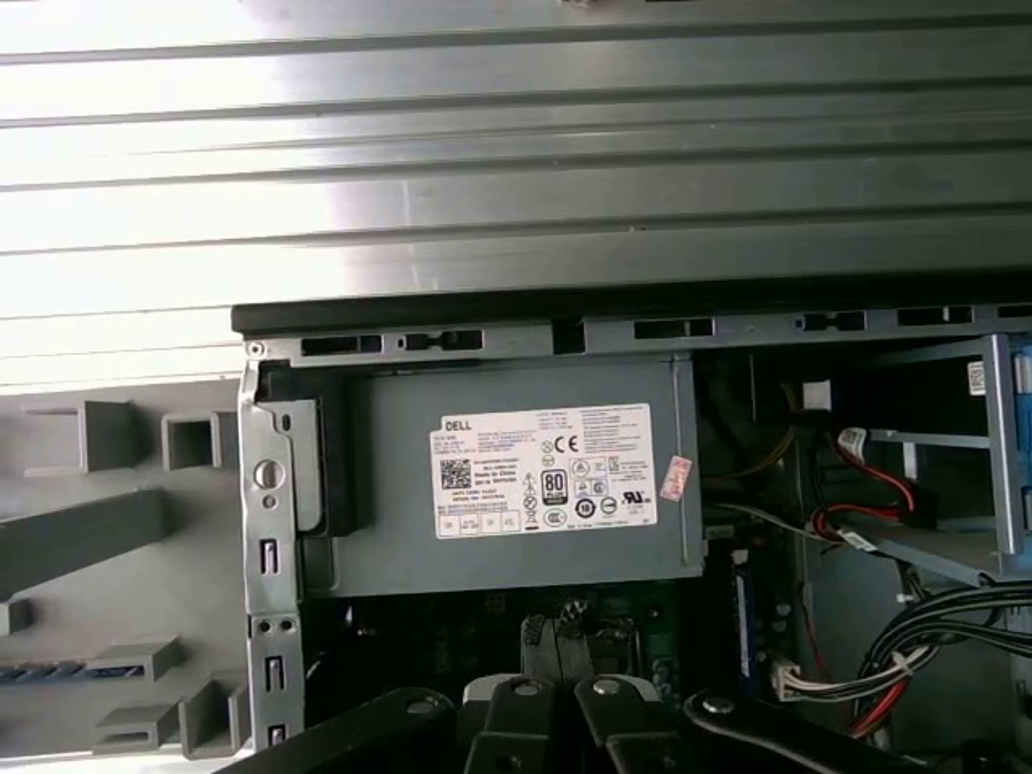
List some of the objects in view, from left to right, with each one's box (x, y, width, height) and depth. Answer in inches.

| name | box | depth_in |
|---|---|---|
| gray plastic panel | [0, 381, 247, 377] | 14.5 |
| gray plastic panel | [310, 358, 393, 237] | 8.7 |
| red wire | [811, 503, 89, 37] | 13.3 |
| red wire | [848, 680, 60, 59] | 12.2 |
| black cable bundle | [853, 582, 179, 153] | 12.2 |

